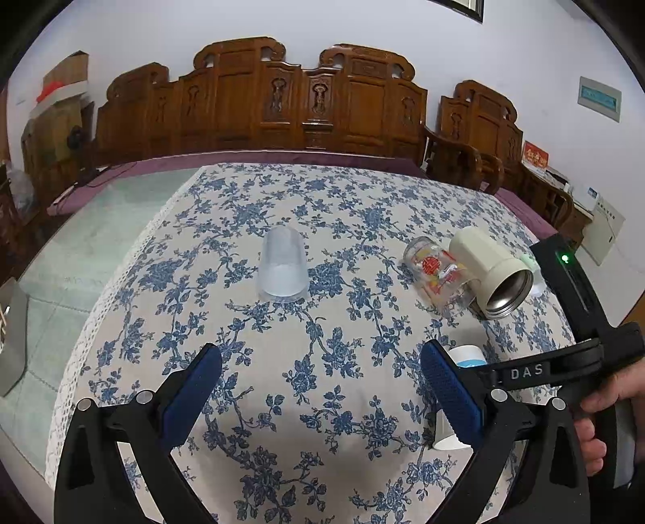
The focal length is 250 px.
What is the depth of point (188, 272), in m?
0.30
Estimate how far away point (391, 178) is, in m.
0.65
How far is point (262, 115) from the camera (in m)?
1.08
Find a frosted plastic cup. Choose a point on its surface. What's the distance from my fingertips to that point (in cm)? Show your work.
Where the fingertips would meet: at (321, 338), depth ≈ 13.1 cm
Frosted plastic cup: at (283, 277), depth ≈ 27.1 cm
Forward = object depth − fingertip depth = 27.1 − 13.1 = 14.0 cm
Right of the fingertips ≈ -4.2 cm
Down from the fingertips ≈ -3.1 cm
Distance = √(forward² + right² + down²) = √(14.0² + (-4.2)² + (-3.1)²) = 14.9 cm
